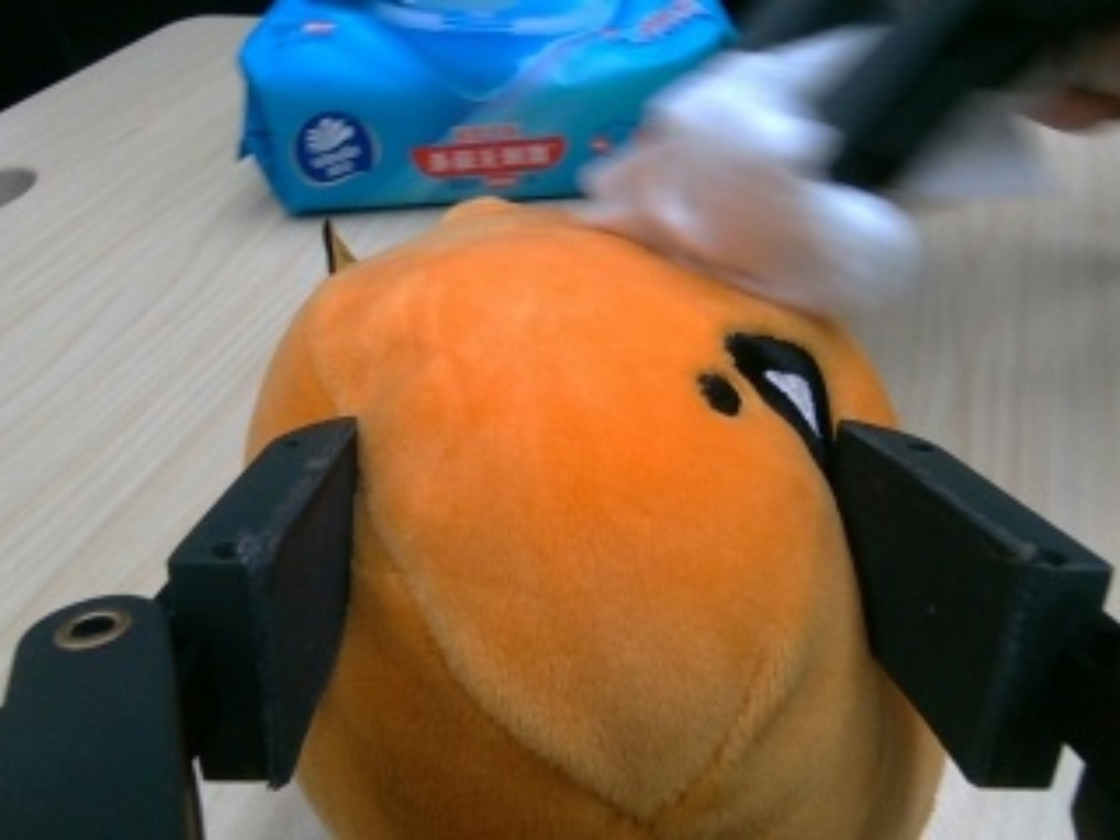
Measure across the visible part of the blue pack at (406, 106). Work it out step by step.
Real size ≈ 15.3 cm
Edge pixels: (246, 106), (638, 106)
Size in the image = 638 - 246 = 392 px
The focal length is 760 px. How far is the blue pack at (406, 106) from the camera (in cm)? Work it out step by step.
Distance = focal length * real size / size in the image = 760 * 15.3 / 392 = 29.7 cm
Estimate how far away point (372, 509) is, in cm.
8.4
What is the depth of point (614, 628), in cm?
7.3
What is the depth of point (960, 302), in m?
0.252
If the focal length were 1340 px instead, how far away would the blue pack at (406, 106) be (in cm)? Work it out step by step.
Distance = focal length * real size / size in the image = 1340 * 15.3 / 392 = 52.3 cm
